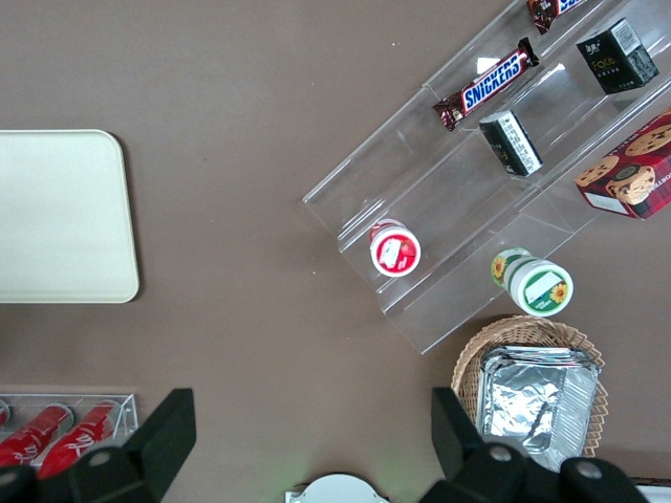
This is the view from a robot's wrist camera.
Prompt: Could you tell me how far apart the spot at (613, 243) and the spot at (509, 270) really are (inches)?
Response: about 11.4 in

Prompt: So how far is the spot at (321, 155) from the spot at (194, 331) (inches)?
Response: about 13.1 in

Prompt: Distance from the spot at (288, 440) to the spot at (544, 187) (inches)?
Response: about 21.6 in

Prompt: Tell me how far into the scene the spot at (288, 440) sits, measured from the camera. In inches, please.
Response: about 27.1 in

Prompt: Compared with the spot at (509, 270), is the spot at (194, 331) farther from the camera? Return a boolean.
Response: true

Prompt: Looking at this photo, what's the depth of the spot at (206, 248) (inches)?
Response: about 24.0 in

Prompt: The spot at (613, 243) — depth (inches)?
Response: about 23.6 in

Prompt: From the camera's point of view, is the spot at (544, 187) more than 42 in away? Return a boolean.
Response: false

